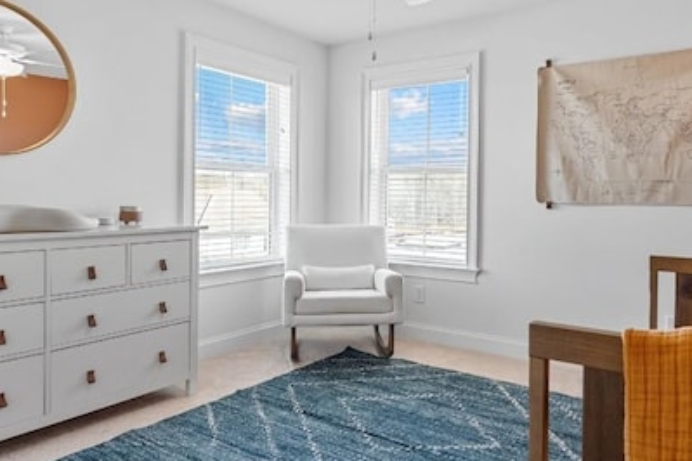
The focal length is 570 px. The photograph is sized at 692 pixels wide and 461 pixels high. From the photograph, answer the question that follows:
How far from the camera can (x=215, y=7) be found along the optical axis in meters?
3.76

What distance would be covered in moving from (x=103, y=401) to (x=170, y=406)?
0.35 metres

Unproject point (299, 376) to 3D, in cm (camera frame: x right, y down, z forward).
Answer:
(-26, 85, 343)

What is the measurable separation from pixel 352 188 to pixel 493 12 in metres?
1.72

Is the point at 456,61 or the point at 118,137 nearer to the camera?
the point at 118,137

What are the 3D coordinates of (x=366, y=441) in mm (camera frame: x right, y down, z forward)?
(100, 931, 2584)

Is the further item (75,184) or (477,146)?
(477,146)

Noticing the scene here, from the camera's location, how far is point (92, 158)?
322cm

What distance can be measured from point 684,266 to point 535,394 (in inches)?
53.3

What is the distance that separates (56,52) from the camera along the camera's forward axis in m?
3.01

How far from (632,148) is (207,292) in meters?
2.81

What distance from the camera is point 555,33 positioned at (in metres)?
3.51

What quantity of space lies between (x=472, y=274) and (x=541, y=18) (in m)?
1.80

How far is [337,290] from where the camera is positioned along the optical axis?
3910mm

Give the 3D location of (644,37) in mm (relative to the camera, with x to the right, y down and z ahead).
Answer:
(1768, -1145, 3180)

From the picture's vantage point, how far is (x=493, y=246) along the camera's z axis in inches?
154

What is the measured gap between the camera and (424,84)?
4.20 m

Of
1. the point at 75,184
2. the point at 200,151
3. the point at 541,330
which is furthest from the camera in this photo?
the point at 200,151

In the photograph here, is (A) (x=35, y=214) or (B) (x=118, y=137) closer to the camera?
(A) (x=35, y=214)

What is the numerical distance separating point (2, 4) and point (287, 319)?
224cm

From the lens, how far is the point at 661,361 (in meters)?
0.79

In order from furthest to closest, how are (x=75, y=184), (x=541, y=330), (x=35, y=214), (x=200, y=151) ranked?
(x=200, y=151) > (x=75, y=184) > (x=35, y=214) > (x=541, y=330)

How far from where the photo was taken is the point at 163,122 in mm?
3554
